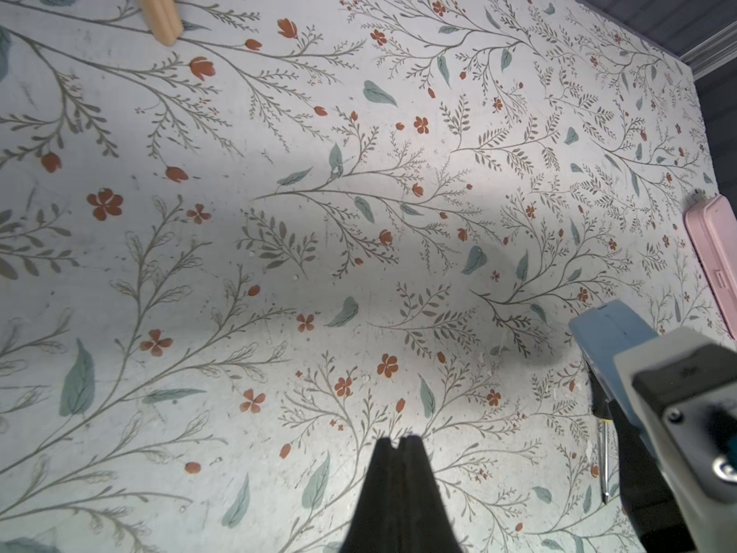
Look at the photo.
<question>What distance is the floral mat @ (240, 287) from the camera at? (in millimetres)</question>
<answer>205 millimetres</answer>
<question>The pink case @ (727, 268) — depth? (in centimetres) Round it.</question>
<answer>40 centimetres</answer>
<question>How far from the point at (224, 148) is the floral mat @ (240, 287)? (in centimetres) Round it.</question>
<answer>9 centimetres</answer>
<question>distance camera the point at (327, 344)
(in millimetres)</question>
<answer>218 millimetres</answer>
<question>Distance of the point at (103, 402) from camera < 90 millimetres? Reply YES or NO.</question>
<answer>NO</answer>
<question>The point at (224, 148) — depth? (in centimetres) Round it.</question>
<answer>22 centimetres</answer>
